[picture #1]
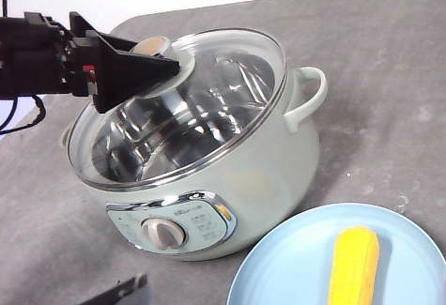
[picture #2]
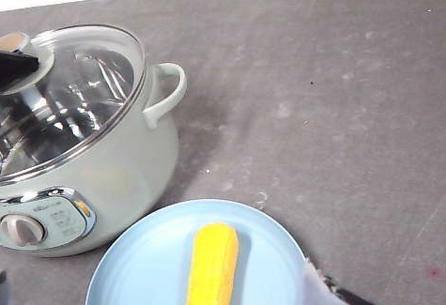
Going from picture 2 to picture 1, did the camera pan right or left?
Left.
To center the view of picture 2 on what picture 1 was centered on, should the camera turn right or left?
Left.
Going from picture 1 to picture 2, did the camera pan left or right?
Right.
